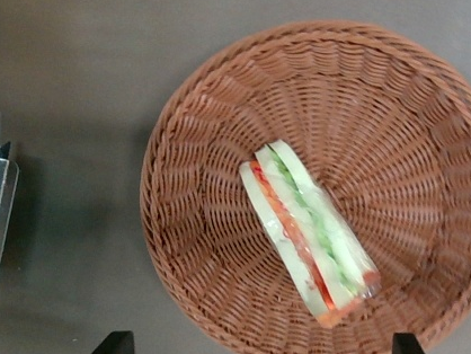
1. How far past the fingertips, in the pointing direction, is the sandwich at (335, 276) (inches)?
about 5.0 inches
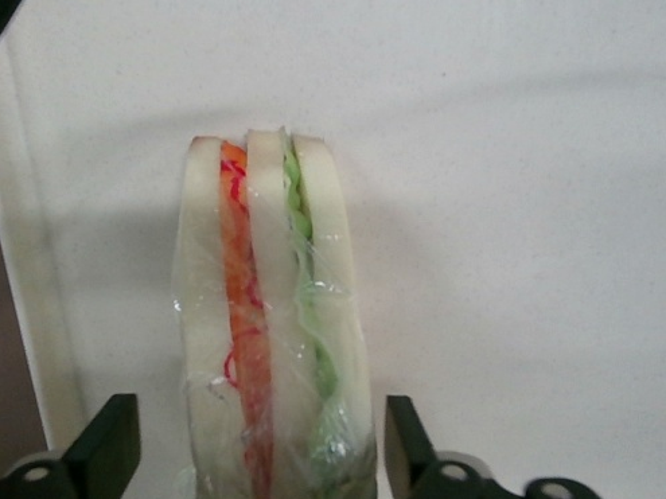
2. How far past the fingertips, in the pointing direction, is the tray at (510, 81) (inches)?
about 1.0 inches
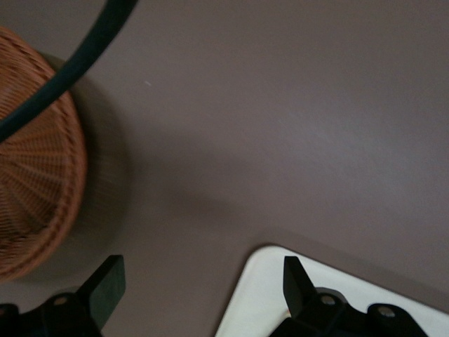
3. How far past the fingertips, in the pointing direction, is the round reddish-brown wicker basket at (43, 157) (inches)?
about 6.6 inches
